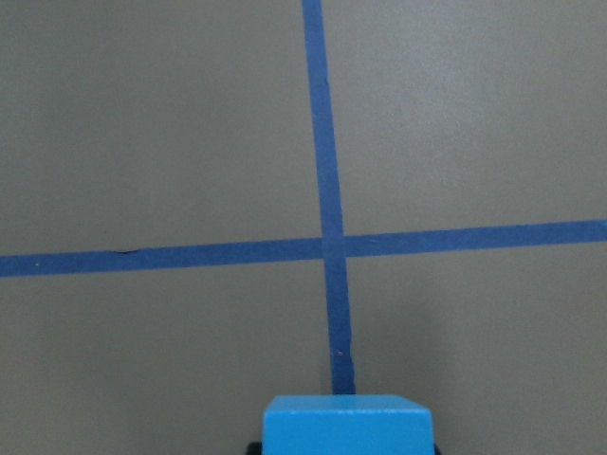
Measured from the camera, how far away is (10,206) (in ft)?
0.685

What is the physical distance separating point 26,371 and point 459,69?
0.246m

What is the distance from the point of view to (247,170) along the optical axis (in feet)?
0.684

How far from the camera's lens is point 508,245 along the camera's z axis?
198 millimetres

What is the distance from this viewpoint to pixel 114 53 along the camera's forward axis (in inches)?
8.77

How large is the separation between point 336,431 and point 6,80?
9.09 inches

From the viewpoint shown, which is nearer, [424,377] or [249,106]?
[424,377]

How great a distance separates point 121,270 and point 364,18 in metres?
0.172

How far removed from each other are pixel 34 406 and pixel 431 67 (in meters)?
0.241

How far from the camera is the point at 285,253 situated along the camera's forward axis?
200mm

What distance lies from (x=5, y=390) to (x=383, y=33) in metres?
0.243

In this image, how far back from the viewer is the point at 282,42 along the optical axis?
22.1 cm

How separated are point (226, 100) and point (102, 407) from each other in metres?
0.152

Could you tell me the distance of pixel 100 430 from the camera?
188 millimetres

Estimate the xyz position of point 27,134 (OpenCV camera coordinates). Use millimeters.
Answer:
(-136, -45, 216)

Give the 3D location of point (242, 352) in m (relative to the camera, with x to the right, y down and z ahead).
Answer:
(-0.027, 0.056, 0.192)

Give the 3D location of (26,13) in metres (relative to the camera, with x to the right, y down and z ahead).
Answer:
(-0.146, -0.112, 0.229)

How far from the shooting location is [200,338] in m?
0.194

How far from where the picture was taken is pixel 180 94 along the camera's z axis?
21.7 cm

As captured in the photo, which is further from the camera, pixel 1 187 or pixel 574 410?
pixel 1 187
